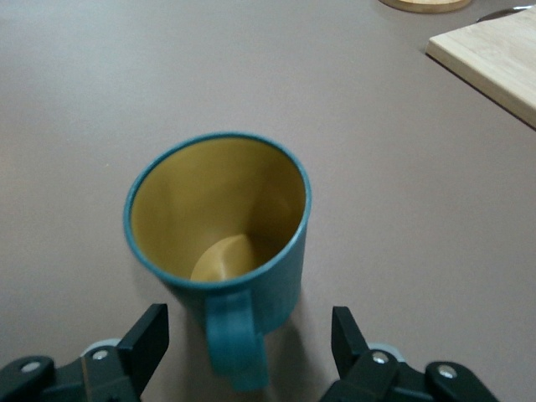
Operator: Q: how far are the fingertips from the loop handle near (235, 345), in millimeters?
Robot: approximately 50 millimeters
